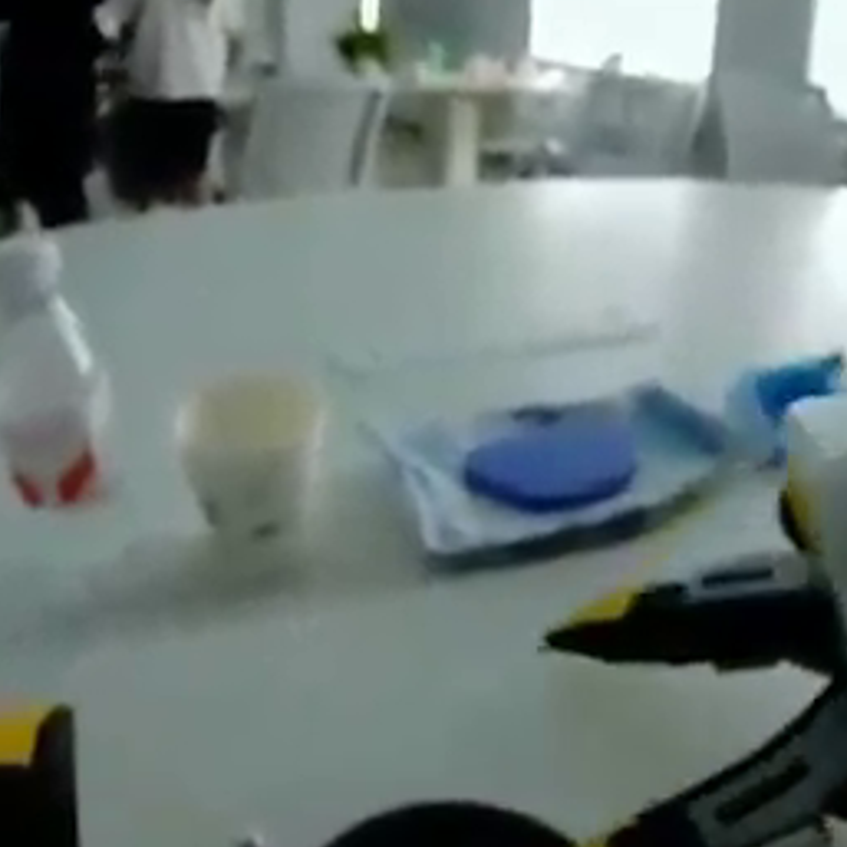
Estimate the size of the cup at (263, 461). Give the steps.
Actual span ≈ 6.0 cm
Endpoints: (182, 461), (318, 461)
Apparent span = 318 - 182 = 136 px
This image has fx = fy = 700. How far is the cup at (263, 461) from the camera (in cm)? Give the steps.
Distance = focal length * actual span / apparent span = 700 * 6.0 / 136 = 30.9 cm
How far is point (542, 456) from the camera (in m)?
0.409
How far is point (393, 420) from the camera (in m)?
0.462
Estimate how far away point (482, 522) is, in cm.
36.7
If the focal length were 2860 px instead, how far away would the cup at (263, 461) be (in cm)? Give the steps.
Distance = focal length * actual span / apparent span = 2860 * 6.0 / 136 = 126.2 cm
